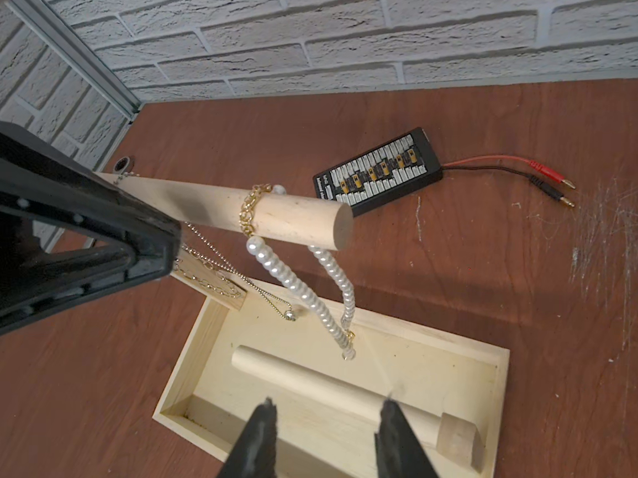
How far must I translate sideways so my jaws align with the black connector board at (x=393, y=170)? Round it.
=> right 3 in
What's the forward offset of the black connector board from the fingertips along the tool axis? Round it.
=> 13 in
